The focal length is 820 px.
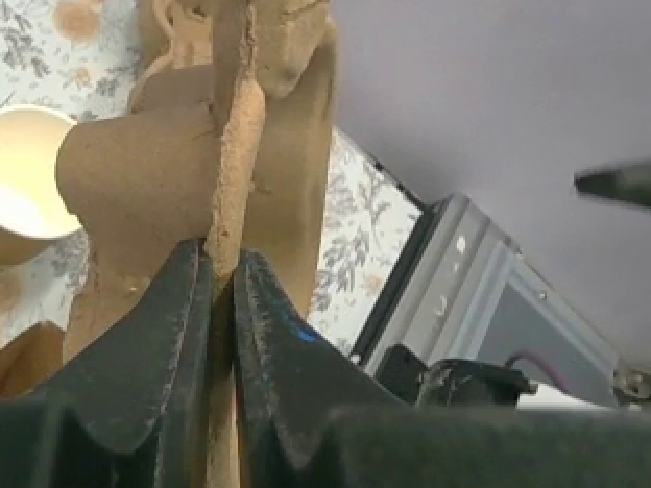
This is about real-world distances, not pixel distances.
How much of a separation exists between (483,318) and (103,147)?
66.2 centimetres

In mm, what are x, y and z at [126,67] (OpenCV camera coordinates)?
(-163, -145, 650)

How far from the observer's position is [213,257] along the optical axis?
13.3 cm

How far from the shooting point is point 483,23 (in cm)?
68.8

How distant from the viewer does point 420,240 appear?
78.4 cm

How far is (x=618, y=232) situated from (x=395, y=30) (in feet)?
0.914

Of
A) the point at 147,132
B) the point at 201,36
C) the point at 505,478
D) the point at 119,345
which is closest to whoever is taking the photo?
the point at 505,478

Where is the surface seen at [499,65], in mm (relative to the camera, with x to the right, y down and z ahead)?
(148, -154, 710)

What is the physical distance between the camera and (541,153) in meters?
0.758

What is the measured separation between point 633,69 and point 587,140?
82mm

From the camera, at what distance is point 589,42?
2.176ft

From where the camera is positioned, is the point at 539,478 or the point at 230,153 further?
the point at 230,153

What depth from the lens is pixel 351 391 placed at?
85 millimetres

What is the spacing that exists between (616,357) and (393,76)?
37.6 cm

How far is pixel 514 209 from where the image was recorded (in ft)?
2.684

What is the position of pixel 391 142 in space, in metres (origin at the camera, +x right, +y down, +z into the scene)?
(0.063, -0.101, 0.815)

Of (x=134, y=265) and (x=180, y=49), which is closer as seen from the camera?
(x=134, y=265)

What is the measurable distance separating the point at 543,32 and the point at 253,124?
1.934 feet

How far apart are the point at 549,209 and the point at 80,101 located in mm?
448

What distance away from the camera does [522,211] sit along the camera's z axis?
817 millimetres

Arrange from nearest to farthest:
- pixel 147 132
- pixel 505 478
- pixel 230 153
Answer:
1. pixel 505 478
2. pixel 230 153
3. pixel 147 132

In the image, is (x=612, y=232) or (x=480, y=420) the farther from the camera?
(x=612, y=232)

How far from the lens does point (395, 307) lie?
2.391ft
